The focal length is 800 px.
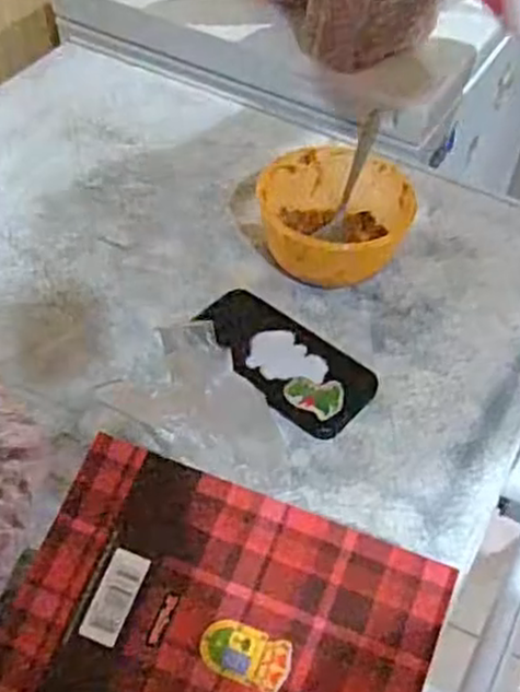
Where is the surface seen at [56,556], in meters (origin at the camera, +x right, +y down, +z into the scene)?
(-0.125, 0.131, 0.490)

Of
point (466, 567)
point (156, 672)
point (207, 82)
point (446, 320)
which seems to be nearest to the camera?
point (156, 672)

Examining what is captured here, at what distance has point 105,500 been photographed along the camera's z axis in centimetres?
50.2

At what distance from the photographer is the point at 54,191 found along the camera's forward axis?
2.593 ft

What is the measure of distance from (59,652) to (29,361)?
25.7cm

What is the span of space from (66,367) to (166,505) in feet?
0.66

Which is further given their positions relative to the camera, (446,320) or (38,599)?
(446,320)

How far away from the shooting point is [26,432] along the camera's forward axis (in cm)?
50.8

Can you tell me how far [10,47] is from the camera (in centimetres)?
114.1

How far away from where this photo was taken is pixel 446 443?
61.5cm

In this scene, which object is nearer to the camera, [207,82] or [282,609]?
[282,609]

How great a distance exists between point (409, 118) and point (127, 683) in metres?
0.71

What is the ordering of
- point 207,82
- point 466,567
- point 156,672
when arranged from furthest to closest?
point 207,82 → point 466,567 → point 156,672

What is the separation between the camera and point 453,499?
1.918ft

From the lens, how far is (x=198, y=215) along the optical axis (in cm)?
77.8

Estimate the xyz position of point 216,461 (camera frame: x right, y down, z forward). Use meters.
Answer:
(-0.030, 0.081, 0.550)

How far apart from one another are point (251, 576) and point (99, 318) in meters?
0.30

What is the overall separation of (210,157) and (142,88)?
142 mm

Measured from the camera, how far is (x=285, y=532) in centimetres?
48.3

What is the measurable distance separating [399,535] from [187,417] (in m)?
0.17

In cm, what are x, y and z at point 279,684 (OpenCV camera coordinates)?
(1.2, 19.5, 44.9)

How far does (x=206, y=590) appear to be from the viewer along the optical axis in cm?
47.5
